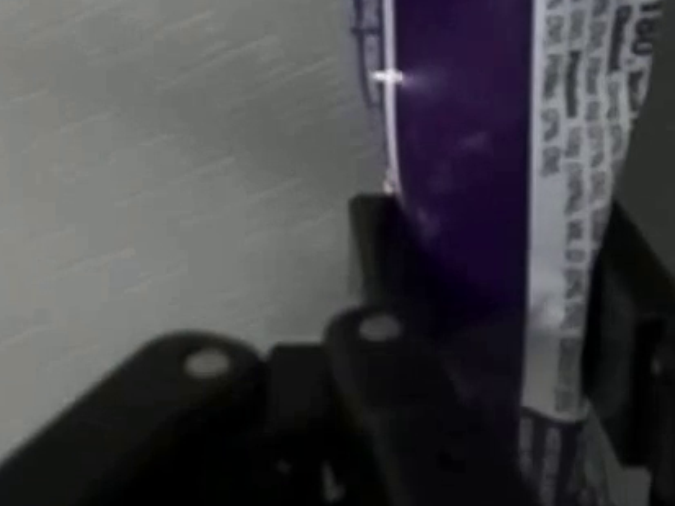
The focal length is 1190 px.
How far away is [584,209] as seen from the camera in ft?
0.478

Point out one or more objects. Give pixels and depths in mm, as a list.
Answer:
- bar [463, 13]: 136 mm

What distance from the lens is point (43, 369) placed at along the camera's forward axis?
0.225 m

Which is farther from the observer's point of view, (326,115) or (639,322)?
(326,115)

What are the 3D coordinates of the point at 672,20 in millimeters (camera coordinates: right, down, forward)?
(52, -37, 187)

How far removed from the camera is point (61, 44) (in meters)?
0.195

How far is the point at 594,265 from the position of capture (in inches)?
6.01

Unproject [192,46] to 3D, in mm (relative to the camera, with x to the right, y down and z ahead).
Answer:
(-24, -34, 194)

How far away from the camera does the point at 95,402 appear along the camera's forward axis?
0.115 meters

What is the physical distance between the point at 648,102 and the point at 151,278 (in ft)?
0.297

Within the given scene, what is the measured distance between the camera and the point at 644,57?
139 millimetres

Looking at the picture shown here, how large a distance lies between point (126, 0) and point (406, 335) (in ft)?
0.301

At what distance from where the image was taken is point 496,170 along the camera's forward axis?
0.471ft

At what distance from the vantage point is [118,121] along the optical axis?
0.658 feet

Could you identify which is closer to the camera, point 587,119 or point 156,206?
point 587,119

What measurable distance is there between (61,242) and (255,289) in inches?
1.41

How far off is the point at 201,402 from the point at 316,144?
0.091 metres
